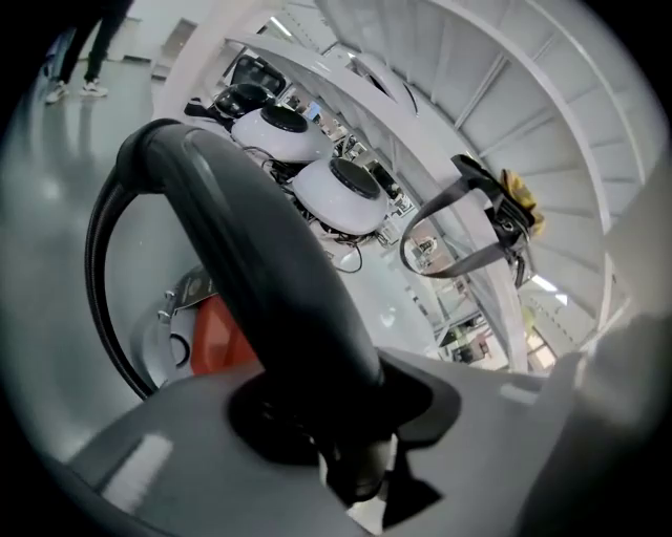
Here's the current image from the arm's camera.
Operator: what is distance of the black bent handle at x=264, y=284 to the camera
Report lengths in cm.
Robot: In camera coordinates, the black bent handle at x=264, y=284 has a depth of 4.7cm.
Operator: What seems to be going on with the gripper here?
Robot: A dark, curved gripper is being held up near a white table with rounded white devices on it.
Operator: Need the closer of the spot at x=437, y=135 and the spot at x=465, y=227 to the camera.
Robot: Of the two, the spot at x=437, y=135 and the spot at x=465, y=227, the one nearest the camera is the spot at x=465, y=227.
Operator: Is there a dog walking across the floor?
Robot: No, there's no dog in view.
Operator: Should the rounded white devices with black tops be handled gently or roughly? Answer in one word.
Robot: Gently
